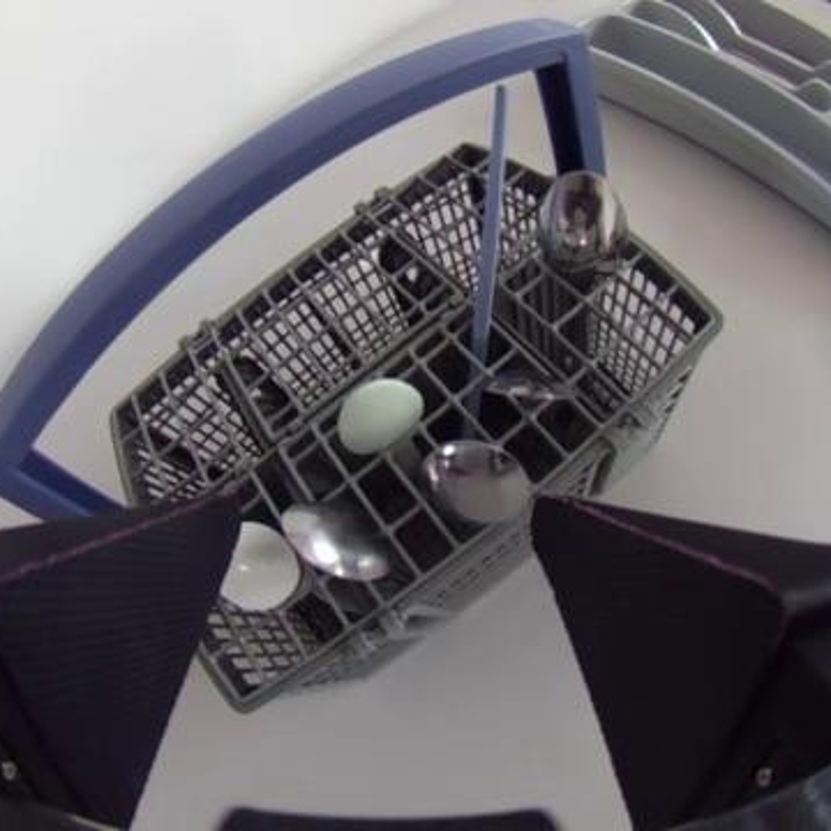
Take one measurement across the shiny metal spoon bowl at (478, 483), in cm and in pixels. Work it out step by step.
Actual size ~ 2.0 cm
Edges: (456, 510), (497, 449)
Size in the image = sqrt((497 - 456)**2 + (510 - 449)**2) = 73 px
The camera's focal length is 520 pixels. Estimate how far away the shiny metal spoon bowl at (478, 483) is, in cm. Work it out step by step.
Depth = focal length * actual size / size in the image = 520 * 2.0 / 73 = 14.2 cm
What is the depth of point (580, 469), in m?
0.151
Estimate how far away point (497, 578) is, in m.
0.241
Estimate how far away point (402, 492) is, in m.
0.164
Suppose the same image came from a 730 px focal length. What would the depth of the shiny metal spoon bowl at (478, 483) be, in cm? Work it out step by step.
Depth = focal length * actual size / size in the image = 730 * 2.0 / 73 = 20.0 cm
